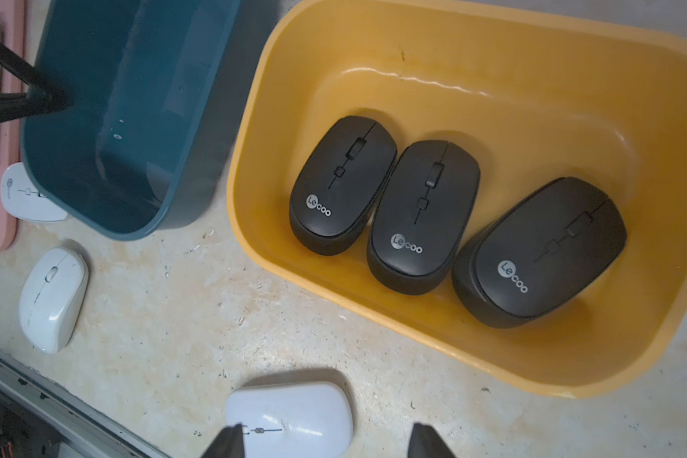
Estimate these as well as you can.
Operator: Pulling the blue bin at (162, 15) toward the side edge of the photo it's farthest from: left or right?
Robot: Right
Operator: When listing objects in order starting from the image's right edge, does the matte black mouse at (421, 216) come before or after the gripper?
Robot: Before
